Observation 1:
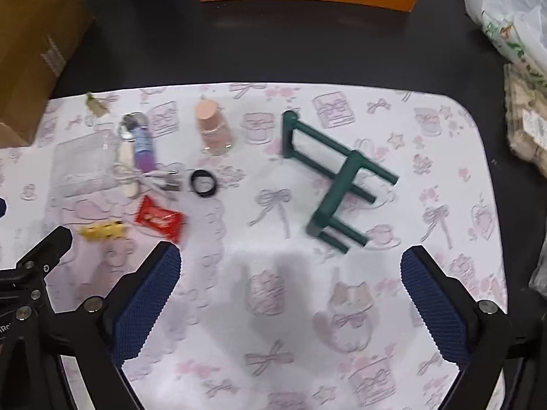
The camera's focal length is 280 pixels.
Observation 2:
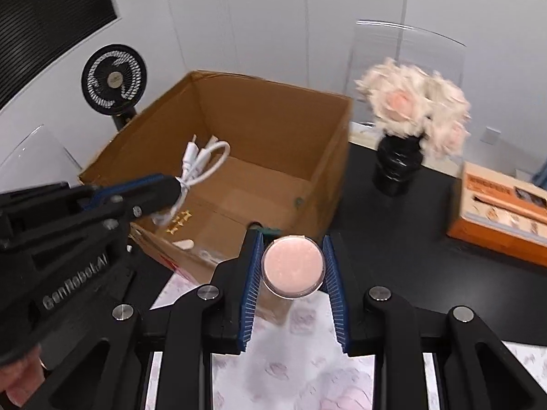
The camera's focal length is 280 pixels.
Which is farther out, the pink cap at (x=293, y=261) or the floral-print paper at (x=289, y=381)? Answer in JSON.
{"result": "floral-print paper"}
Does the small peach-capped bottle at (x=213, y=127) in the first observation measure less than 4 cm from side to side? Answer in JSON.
{"result": true}
